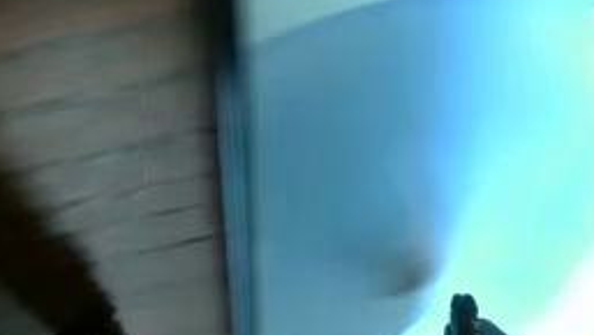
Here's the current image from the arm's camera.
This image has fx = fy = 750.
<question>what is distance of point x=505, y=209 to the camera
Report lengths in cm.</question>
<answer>The camera sees point x=505, y=209 at a depth of 10.2cm.</answer>
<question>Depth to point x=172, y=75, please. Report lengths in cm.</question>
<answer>The camera sees point x=172, y=75 at a depth of 7.8cm.</answer>
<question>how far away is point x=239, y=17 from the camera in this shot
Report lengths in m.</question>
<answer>The range from the camera to point x=239, y=17 is 0.068m.</answer>
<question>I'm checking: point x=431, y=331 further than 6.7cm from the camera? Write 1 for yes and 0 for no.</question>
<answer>1</answer>
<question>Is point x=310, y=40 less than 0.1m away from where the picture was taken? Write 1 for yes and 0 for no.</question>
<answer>1</answer>
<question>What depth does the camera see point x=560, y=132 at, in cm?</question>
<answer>The camera is separated from point x=560, y=132 by 9.6cm.</answer>
